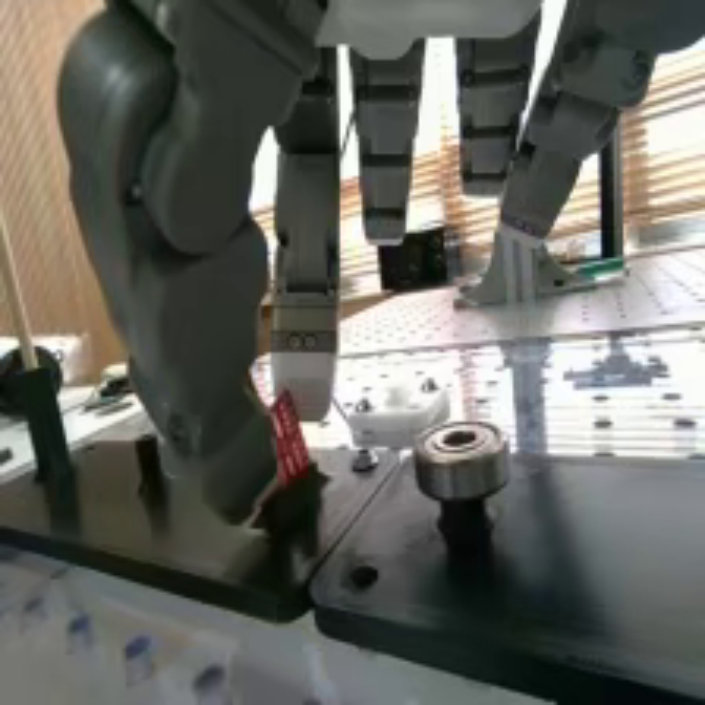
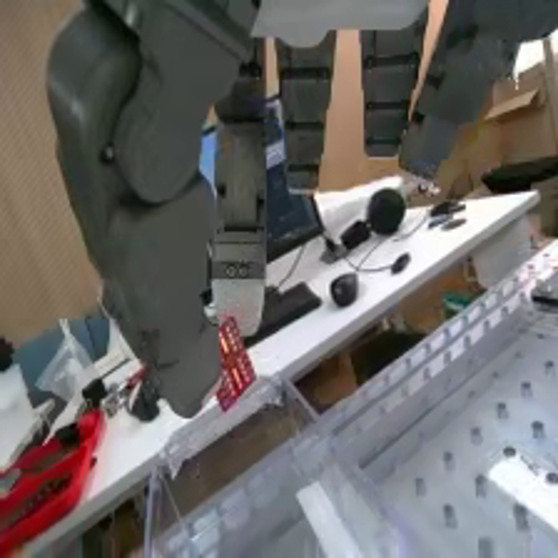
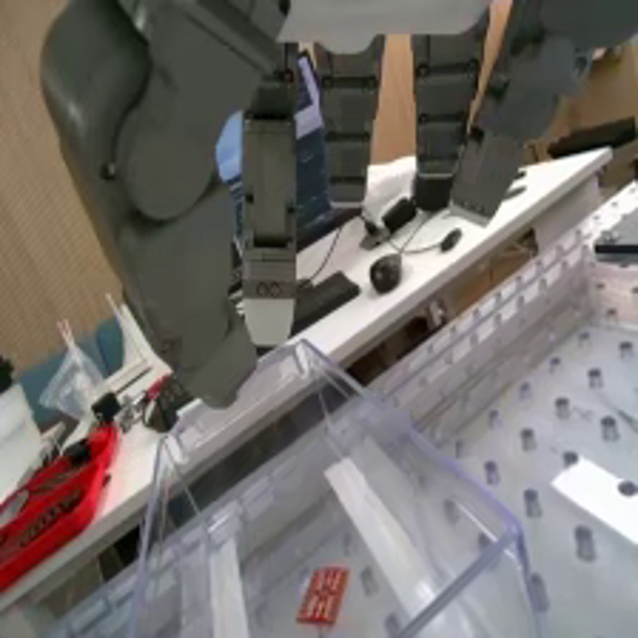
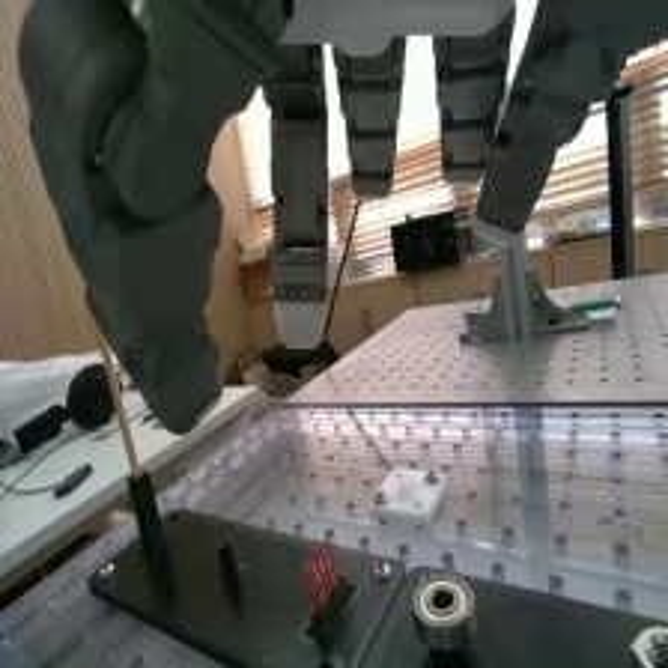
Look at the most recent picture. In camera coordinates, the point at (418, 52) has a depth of 269 cm.
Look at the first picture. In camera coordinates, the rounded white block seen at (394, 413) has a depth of 20 cm.
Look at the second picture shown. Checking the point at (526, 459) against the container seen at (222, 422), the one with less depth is the point at (526, 459).
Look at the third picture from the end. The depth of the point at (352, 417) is 31 cm.
